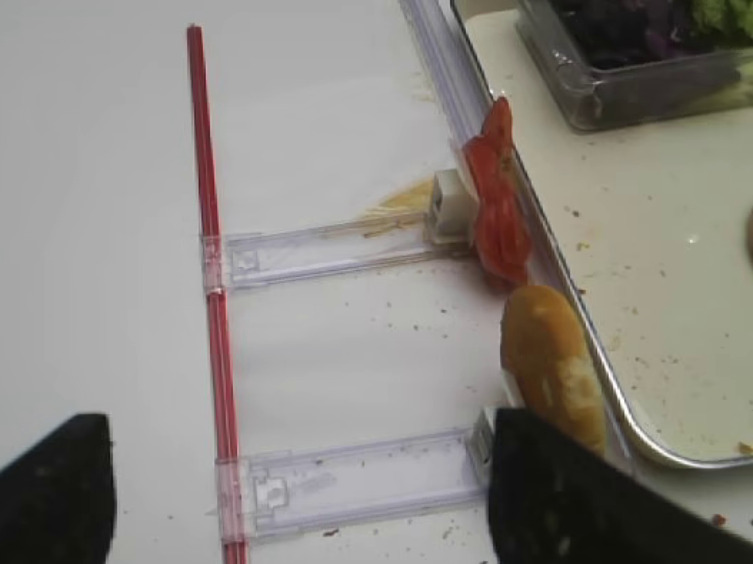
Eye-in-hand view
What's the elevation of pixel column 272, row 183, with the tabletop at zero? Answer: 0 mm.
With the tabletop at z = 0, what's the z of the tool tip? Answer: 210 mm.
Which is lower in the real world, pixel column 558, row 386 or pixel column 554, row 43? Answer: Pixel column 554, row 43.
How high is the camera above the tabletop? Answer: 327 mm.
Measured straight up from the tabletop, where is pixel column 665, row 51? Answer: 22 mm.
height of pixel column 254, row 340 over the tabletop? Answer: 0 mm.
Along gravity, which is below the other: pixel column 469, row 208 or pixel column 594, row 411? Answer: Pixel column 469, row 208.
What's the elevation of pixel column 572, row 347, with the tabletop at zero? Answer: 92 mm.
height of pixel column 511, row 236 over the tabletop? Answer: 49 mm.
